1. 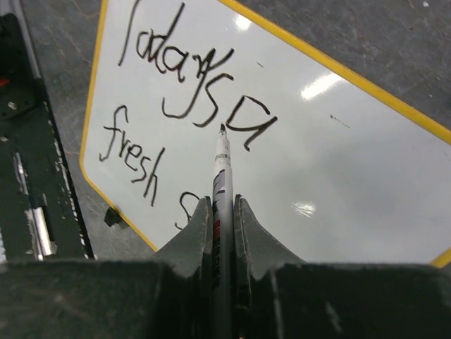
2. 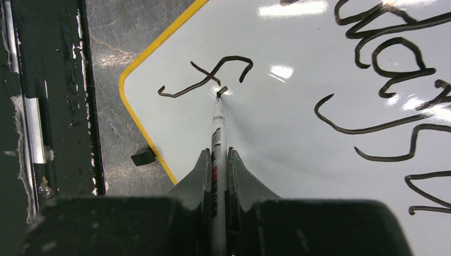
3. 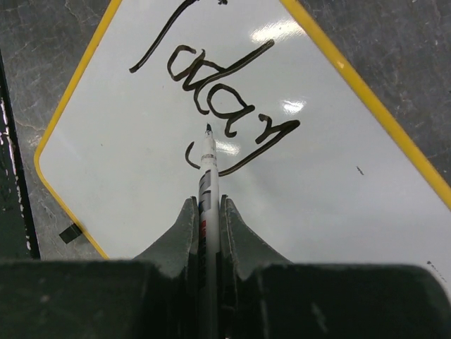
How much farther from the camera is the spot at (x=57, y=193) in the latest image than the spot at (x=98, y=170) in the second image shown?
40 mm

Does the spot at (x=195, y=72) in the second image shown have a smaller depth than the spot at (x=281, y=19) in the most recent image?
nope

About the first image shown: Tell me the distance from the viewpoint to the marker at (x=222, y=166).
~158 mm

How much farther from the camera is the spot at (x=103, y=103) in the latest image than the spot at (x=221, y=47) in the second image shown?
61 mm

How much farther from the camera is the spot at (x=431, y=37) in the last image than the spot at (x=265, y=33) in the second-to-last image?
239 mm

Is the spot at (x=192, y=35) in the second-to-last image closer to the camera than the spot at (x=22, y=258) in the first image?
yep

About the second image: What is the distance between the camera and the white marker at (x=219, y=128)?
~154 mm

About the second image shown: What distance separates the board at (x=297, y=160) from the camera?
~173 mm

